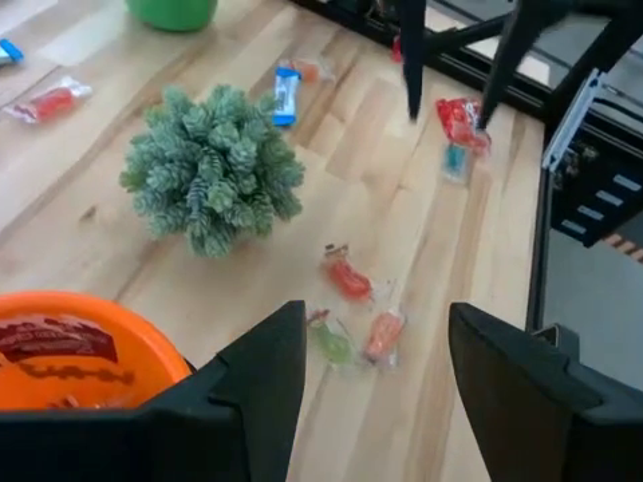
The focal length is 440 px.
[INFO] the surface at 23,339 or the surface at 220,115 in front: the surface at 23,339
[INFO] the surface at 528,360/the surface at 611,319 farther from lens: the surface at 611,319
[INFO] the surface at 591,347 depth value: 156cm
[INFO] farther from lens, the surface at 327,44 or the surface at 142,346: the surface at 327,44
[INFO] the surface at 327,44 distance from the surface at 142,346: 55cm
[INFO] distance between the surface at 611,319 and the surface at 23,339: 195cm
[INFO] dist the surface at 591,347 to the surface at 528,360: 182cm
